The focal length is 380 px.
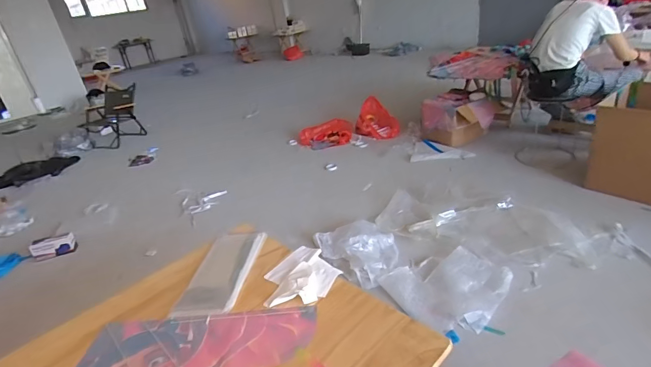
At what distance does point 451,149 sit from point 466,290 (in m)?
1.116

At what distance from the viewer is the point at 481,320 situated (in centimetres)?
135.2

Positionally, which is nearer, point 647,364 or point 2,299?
point 647,364

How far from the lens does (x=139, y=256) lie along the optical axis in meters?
2.044

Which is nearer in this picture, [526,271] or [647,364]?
[647,364]

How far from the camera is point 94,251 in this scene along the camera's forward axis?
2.130 m

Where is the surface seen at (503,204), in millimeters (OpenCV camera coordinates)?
(848, 100, 1793)

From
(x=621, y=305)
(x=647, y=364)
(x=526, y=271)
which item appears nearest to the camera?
(x=647, y=364)

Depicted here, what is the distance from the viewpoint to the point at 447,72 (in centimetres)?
246.7

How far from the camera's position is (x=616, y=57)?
163.7 centimetres

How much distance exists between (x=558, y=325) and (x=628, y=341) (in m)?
0.198

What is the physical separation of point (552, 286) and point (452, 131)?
1.240m

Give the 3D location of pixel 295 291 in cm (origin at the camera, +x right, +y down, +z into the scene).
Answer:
(-7.1, 25.7, 90.3)

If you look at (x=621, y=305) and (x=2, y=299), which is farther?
(x=2, y=299)

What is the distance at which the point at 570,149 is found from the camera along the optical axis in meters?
1.992

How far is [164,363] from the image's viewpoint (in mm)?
790

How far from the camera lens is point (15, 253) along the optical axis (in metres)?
2.196

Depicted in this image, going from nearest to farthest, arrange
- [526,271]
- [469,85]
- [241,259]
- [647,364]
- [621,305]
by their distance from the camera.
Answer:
1. [241,259]
2. [647,364]
3. [621,305]
4. [526,271]
5. [469,85]

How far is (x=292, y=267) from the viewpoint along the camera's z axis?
1.017 metres

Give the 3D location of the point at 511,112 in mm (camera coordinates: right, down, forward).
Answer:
(1156, -439, 2344)

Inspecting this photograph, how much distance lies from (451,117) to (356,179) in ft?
2.329

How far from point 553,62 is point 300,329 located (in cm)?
167.1

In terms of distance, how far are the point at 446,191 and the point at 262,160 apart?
1437mm
